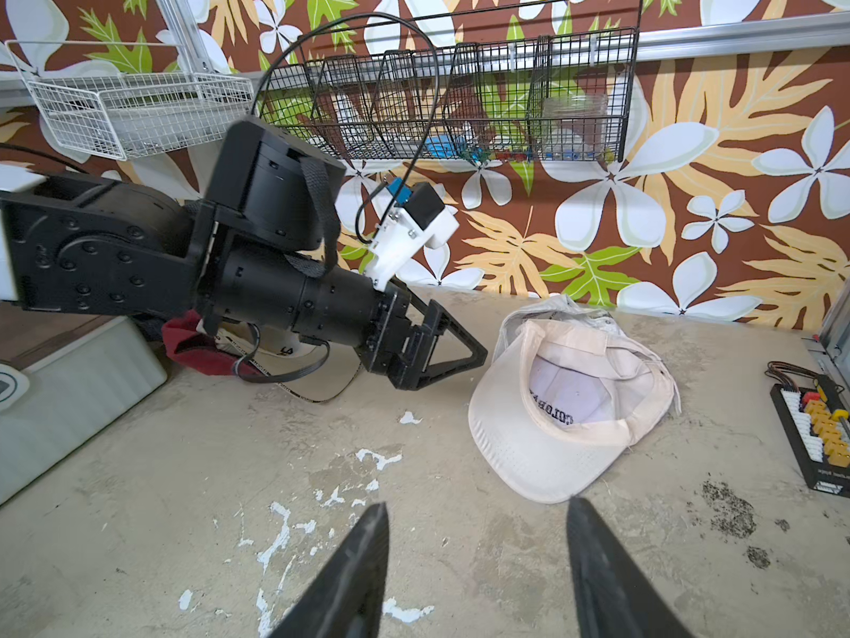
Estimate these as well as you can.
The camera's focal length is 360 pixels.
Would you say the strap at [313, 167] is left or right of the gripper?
Left

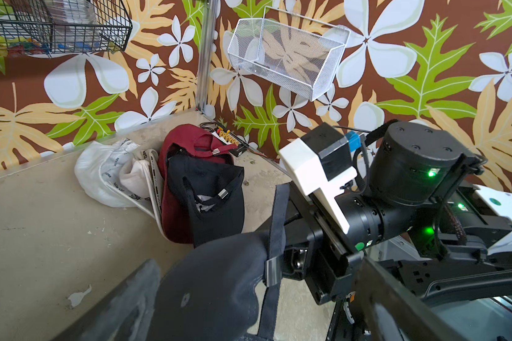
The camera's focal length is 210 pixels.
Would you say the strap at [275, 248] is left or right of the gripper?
Right

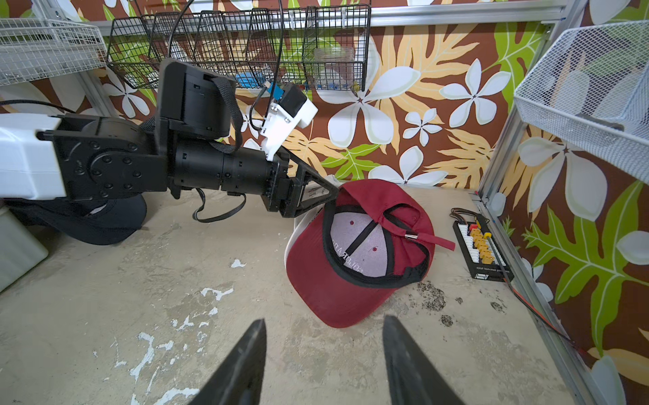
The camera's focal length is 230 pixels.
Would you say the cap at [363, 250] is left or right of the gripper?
Right

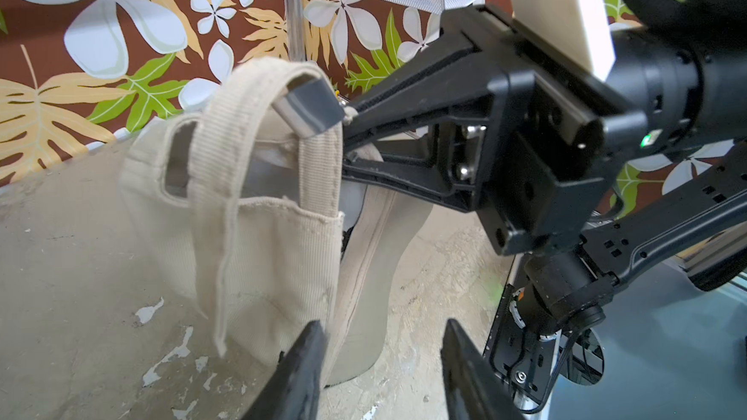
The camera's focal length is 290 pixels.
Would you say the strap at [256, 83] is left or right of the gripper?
Left

